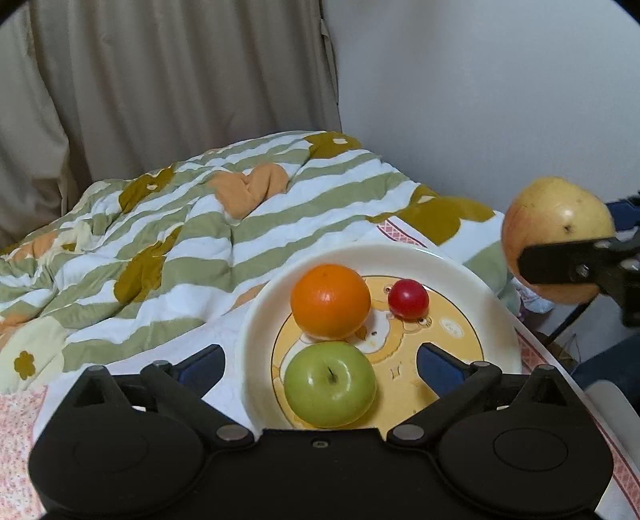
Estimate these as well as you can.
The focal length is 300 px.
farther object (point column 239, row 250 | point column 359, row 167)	Point column 359, row 167
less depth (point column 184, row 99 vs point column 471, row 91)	Point column 471, row 91
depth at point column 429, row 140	792 mm
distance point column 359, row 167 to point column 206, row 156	576 mm
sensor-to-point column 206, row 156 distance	965 mm
